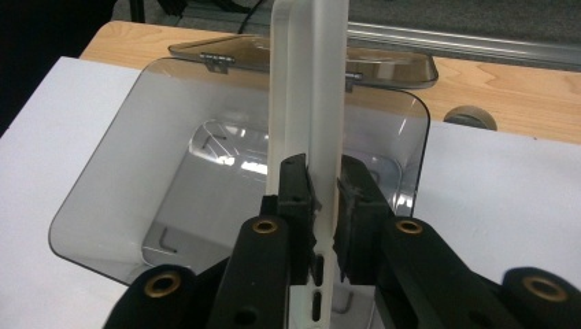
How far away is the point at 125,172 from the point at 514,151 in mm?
343

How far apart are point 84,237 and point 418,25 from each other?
1.257 meters

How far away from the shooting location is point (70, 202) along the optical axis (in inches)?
8.41

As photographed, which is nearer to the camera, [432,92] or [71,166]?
[432,92]

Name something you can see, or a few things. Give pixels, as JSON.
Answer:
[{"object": "slim pale phone-like slab", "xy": [308, 88]}]

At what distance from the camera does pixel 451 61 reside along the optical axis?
1.101 ft

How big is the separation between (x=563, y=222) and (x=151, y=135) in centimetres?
35.6

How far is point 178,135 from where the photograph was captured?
1.030 feet

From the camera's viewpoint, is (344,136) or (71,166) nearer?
(344,136)

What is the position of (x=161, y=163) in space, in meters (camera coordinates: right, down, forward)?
(-0.129, 0.000, 0.297)

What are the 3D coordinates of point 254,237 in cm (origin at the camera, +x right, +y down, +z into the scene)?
(-0.8, 1.7, 6.7)

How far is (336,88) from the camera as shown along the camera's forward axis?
82 millimetres

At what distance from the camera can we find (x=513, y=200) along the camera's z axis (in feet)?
0.818

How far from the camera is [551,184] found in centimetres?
24.9

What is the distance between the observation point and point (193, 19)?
1411 mm

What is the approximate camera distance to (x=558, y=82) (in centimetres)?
30.3

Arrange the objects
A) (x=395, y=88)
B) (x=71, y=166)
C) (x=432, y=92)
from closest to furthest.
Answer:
(x=395, y=88), (x=432, y=92), (x=71, y=166)

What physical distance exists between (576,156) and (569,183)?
0.085 feet
